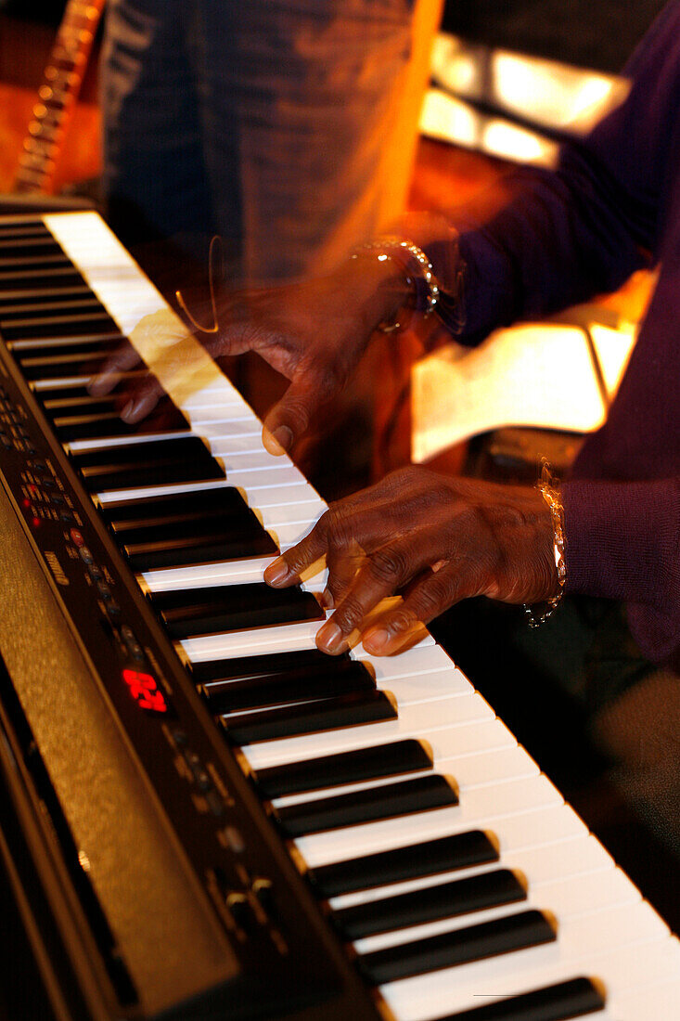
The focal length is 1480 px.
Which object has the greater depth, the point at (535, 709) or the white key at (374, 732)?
point at (535, 709)

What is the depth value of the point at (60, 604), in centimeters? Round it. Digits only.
77

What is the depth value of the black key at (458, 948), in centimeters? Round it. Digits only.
67

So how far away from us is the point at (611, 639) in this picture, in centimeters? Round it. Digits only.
100

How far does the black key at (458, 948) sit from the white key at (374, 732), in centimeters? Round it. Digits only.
12

